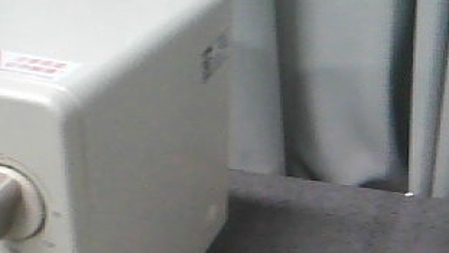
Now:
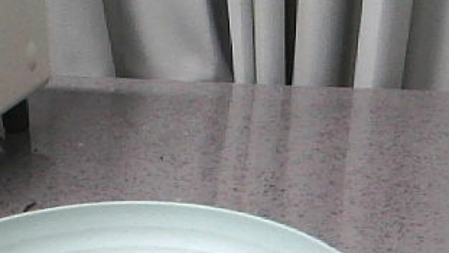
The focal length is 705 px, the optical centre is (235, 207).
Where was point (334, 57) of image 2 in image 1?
out of view
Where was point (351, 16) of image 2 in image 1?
out of view
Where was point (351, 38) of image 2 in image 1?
out of view
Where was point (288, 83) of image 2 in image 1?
out of view
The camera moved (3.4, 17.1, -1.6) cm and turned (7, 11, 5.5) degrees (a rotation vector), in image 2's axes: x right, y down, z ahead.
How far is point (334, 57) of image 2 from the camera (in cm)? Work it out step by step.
In image 1: out of view, so can't triangulate
Depth by eye ≈ 66.3 cm
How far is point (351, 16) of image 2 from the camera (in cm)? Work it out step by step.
In image 1: out of view, so can't triangulate
Depth by eye ≈ 66.0 cm
